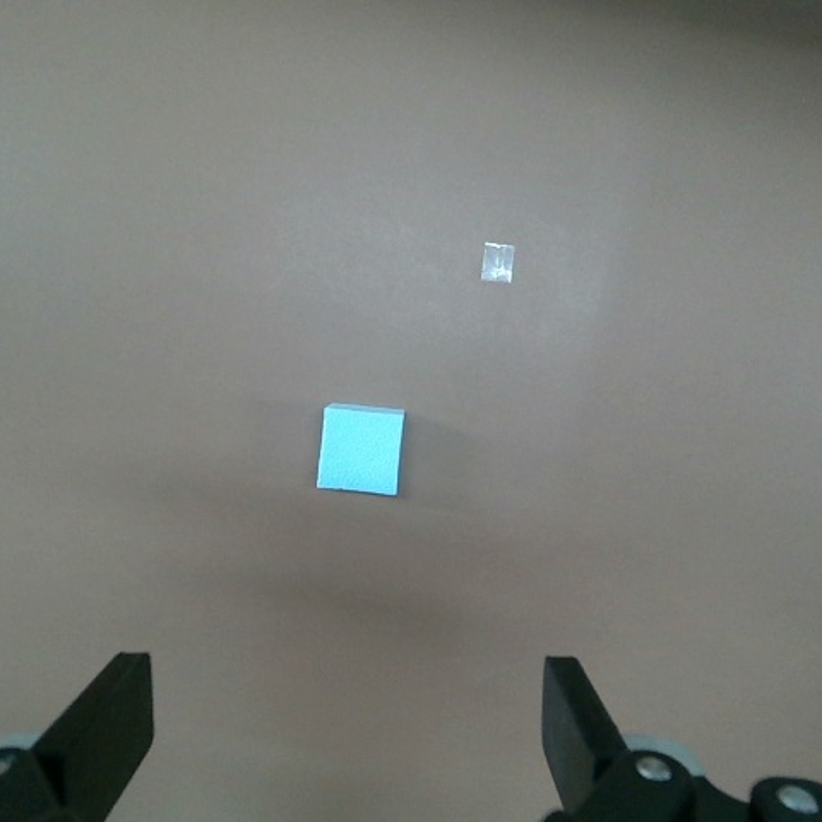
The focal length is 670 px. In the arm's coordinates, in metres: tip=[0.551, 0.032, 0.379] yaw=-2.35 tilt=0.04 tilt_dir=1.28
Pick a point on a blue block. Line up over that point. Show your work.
Blue block: pixel (362, 451)
Spot straight below the gripper: (393, 455)
Offset right in the picture ≈ -0.023 m
Offset up in the picture ≈ 0.004 m
Picture right, in the arm's axes = (cos(yaw), sin(yaw)) = (cos(-2.35), sin(-2.35)) = (-0.703, -0.711)
Picture up, in the arm's axes = (-sin(yaw), cos(yaw)) = (0.711, -0.703)
Move = offset right × picture right + offset up × picture up = -0.023 × (-0.703, -0.711) + 0.004 × (0.711, -0.703) = (0.019, 0.014) m
Goal = tip + move = (0.551, 0.032) + (0.019, 0.014) = (0.570, 0.046) m
Distance to move = √(0.019² + 0.014²) = 0.024 m
Lined up to begin with (within 0.02 m)? 0.024 ≥ 0.02, so no
